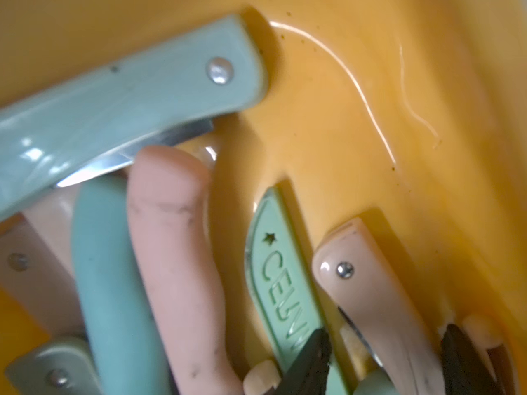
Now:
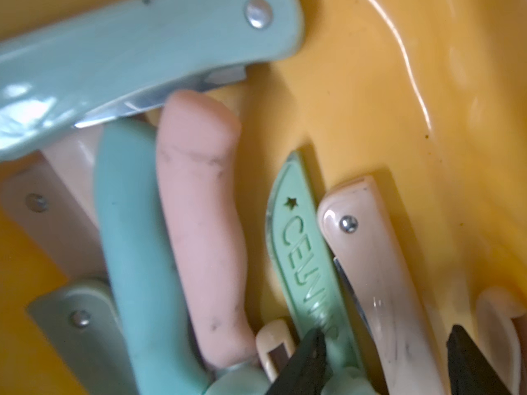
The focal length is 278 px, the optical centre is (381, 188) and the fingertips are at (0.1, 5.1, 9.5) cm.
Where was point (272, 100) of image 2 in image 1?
[241, 146]
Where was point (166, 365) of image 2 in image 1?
out of view
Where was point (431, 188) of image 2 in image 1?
[402, 217]
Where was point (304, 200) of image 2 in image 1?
[283, 235]
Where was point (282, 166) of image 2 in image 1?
[258, 204]
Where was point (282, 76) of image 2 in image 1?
[249, 123]
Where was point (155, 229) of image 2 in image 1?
[130, 280]
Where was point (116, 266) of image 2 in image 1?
[93, 320]
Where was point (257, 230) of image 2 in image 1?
[236, 270]
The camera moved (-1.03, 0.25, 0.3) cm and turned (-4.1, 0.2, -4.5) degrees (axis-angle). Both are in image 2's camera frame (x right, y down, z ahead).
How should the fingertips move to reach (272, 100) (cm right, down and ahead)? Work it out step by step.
In image 1: (241, 146)
Lens distortion: small
Without the rotation = (241, 146) rotated by (4.1, -0.2, 4.5) degrees = (242, 114)
Shift in x = 242 - 272 = -30 px
Pixels from centre = 242 - 381 = -139 px
Depth = (focal length × move right - pixels from centre × move ahead) / shift = (278 × (-1.03) - (-139) × 0.3) / (-30) = (-286.34 - (-41.7)) / (-30) = -244.64 / (-30) = 8.2 cm
Right of the camera ≈ -3.2 cm
Down from the camera ≈ -2.4 cm
Offset = (right, down, depth) - fingertips = (-3.2, -2.4, 8.2) - (0.1, 5.1, 9.5) = (-3.3, -7.5, -1.3) cm
Would the fingertips close on that exact spot? no
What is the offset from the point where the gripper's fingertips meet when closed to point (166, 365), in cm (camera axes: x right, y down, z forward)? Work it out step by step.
In image 1: out of view, so can't triangulate
Estimated depth ≈ 8.5 cm
Right of the camera ≈ -6.6 cm
Down from the camera ≈ 5.1 cm
Offset = (right, down, depth) - fingertips = (-6.6, 5.1, 8.5) - (0.1, 5.1, 9.5) = (-6.7, 0.0, -1.0) cm
Would the fingertips close on that exact spot? no
